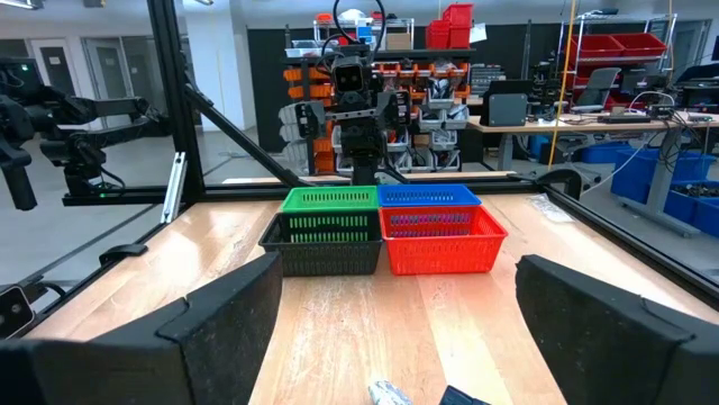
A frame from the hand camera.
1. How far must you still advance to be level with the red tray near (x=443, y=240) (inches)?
11.6 in
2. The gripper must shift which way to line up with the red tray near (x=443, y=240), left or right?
right
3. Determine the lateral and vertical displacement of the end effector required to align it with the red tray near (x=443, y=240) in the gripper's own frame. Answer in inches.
3.3 in to the right / 5.3 in down
